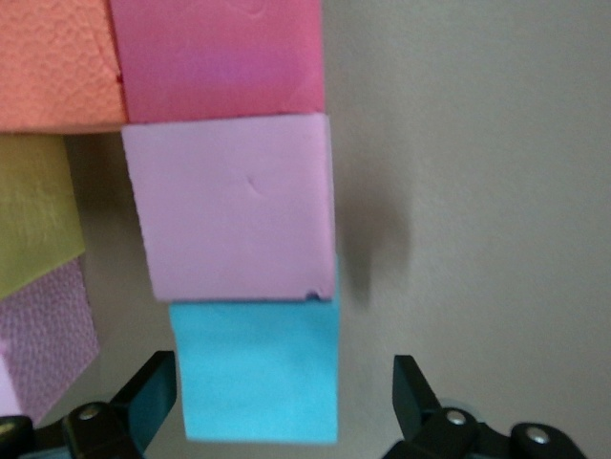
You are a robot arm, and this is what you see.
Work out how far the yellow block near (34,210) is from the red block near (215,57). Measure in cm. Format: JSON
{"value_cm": 10.9}
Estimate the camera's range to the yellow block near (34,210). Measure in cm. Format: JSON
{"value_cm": 15.4}
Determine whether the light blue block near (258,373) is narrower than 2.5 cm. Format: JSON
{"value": false}
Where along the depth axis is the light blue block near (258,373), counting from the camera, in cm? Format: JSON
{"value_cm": 13.6}
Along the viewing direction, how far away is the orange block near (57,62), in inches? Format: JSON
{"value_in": 4.2}
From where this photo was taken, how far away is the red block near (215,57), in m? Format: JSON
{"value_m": 0.105}
